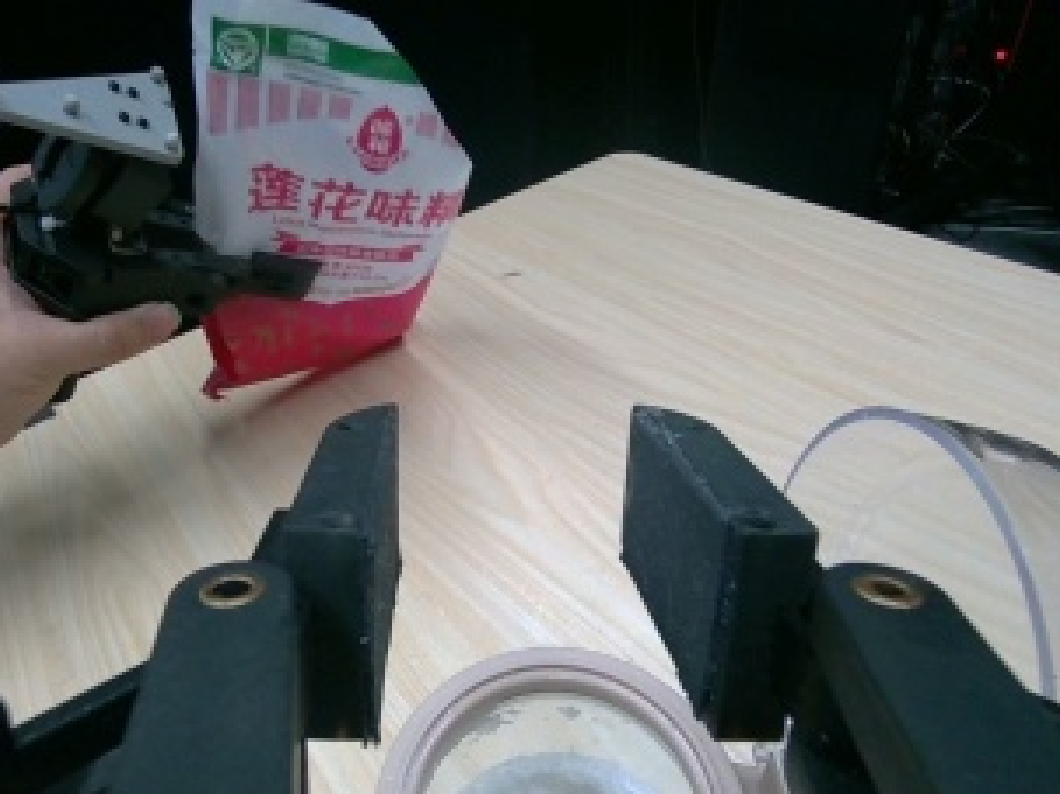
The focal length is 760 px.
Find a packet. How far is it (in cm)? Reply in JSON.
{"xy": [330, 166], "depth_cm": 34.8}
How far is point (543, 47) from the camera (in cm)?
150.5
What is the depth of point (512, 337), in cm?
47.4
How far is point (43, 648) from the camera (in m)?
0.33
